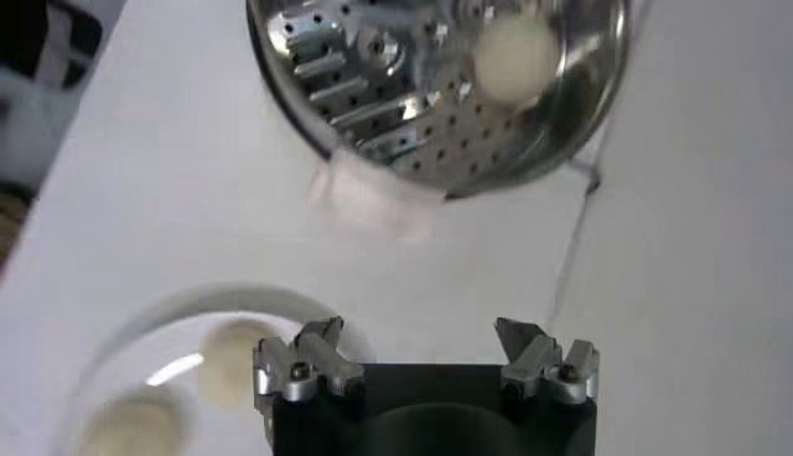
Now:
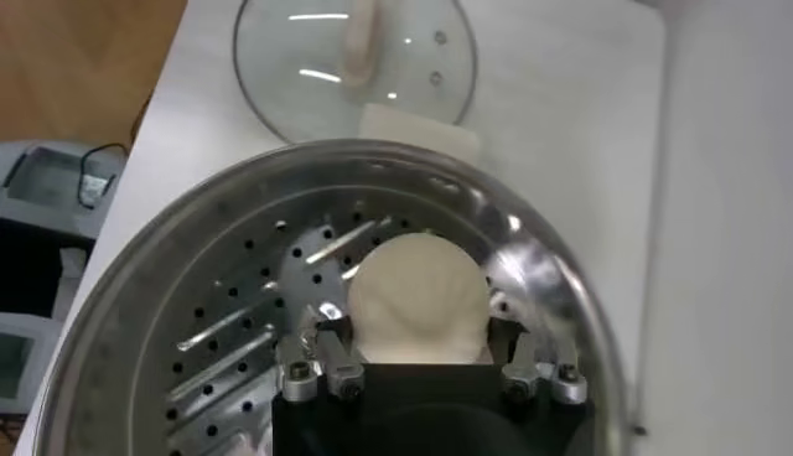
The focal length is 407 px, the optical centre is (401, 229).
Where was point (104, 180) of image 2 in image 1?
out of view
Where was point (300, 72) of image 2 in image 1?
out of view
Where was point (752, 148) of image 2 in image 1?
out of view
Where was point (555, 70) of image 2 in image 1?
out of view
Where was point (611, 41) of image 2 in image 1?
out of view
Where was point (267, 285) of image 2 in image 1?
out of view
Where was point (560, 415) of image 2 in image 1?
on the gripper
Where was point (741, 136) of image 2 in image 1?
out of view
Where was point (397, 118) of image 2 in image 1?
out of view
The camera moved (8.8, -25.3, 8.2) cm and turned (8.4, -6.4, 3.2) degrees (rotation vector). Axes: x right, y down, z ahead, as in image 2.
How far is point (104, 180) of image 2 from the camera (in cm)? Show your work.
In image 1: out of view, so can't triangulate
Depth by eye ≈ 93.5 cm
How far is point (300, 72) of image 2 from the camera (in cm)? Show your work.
In image 1: out of view, so can't triangulate
Depth by eye ≈ 46.1 cm
